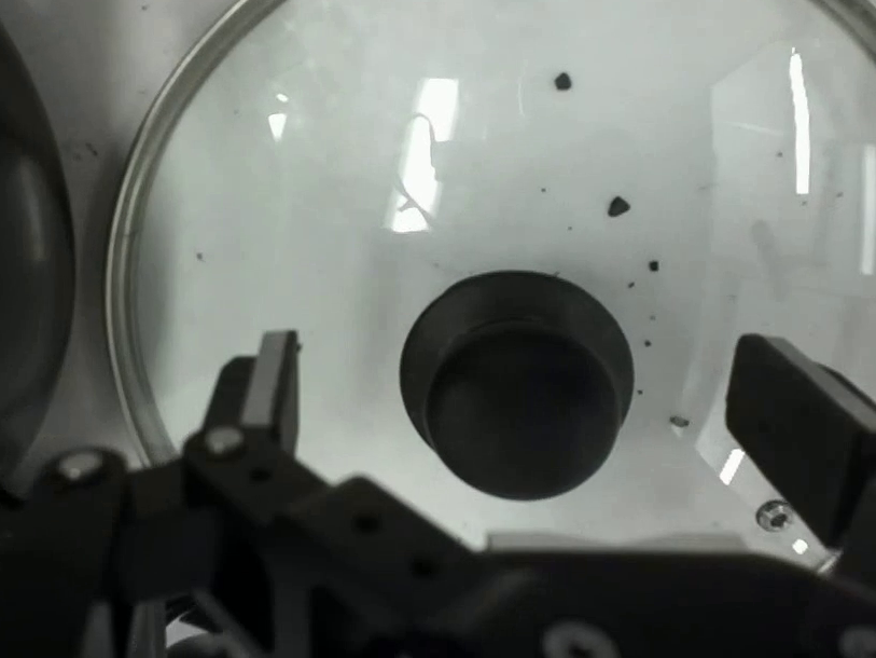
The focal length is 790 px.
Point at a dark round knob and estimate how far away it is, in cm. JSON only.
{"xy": [516, 365], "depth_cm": 19.7}
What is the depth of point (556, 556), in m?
0.098
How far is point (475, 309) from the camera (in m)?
0.214
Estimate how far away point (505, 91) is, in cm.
22.2
